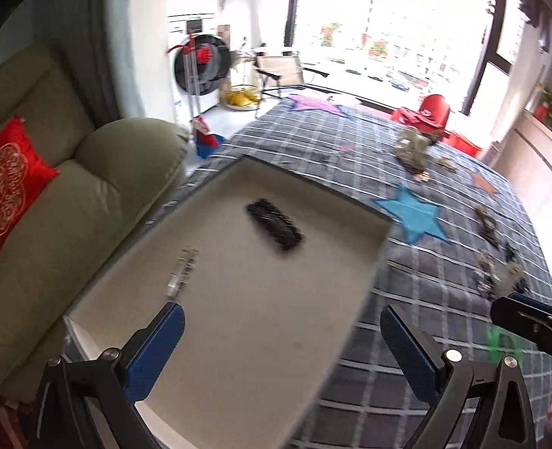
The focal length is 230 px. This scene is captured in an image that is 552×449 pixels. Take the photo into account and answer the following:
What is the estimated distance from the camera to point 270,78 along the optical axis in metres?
1.348

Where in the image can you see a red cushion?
[2,190]

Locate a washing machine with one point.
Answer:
[199, 69]

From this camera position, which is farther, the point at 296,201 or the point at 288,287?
the point at 296,201

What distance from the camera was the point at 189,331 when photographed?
0.178 m

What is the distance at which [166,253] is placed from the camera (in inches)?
8.95

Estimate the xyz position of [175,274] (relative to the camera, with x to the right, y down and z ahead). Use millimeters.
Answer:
(-98, 47, 210)

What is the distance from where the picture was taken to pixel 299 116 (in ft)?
1.620

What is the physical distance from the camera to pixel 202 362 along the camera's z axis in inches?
6.35

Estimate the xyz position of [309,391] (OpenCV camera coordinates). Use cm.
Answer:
(2.6, 13.2, 15.1)

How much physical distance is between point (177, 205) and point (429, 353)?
0.827 ft

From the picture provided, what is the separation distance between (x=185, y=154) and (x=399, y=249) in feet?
1.708

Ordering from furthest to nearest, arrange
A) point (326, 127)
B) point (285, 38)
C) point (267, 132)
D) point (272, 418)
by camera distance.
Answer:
1. point (285, 38)
2. point (326, 127)
3. point (267, 132)
4. point (272, 418)

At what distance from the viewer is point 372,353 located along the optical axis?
6.89 inches

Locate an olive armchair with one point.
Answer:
(70, 221)

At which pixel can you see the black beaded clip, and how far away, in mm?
(275, 224), 253 mm

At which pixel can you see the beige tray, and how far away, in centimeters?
(241, 357), 16.7 centimeters

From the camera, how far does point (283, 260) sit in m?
0.232

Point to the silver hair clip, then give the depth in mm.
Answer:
(182, 268), 214 mm

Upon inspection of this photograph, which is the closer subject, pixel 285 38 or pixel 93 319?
pixel 93 319

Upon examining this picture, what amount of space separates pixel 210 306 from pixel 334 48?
2301 millimetres

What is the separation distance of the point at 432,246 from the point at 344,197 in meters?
0.143

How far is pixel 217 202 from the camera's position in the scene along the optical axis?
27.6 cm
